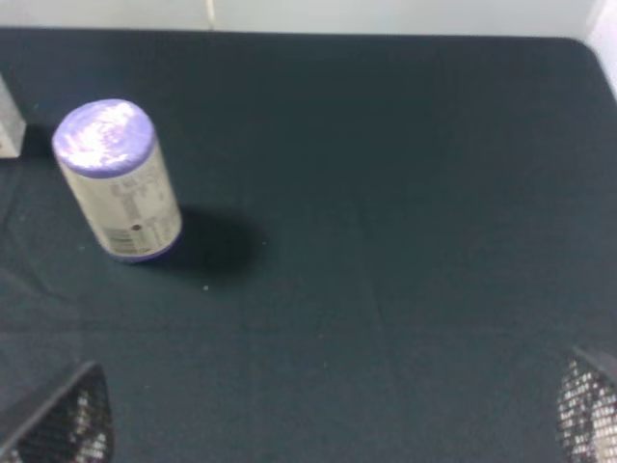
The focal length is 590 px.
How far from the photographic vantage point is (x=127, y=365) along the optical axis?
42.4 cm

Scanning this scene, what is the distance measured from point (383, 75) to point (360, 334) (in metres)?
0.30

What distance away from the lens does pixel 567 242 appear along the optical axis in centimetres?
50.3

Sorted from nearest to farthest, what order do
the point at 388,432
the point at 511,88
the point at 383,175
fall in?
the point at 388,432, the point at 383,175, the point at 511,88

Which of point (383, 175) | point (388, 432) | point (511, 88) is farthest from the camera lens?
point (511, 88)

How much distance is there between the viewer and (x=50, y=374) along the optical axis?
418mm

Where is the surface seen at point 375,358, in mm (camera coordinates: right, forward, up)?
(48, 436, -93)

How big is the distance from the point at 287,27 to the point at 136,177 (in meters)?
0.33

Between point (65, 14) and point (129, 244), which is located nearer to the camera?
point (129, 244)

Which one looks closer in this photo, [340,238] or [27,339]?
[27,339]

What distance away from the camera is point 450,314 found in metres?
0.46

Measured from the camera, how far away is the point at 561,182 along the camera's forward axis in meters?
0.54

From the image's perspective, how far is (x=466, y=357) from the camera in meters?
0.44

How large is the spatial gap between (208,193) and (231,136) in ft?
0.24

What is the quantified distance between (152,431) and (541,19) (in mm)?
583

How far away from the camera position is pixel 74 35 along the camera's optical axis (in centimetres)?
63.7

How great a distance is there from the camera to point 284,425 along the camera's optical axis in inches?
15.95

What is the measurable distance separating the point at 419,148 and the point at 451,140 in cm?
3.4

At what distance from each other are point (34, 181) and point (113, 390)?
0.21m

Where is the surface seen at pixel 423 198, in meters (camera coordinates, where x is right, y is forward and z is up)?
(0.101, 0.525, 0.030)

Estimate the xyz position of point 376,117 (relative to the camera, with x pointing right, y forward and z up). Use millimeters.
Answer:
(65, 583, 114)

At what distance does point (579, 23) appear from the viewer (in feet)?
2.18

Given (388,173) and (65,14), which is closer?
(388,173)
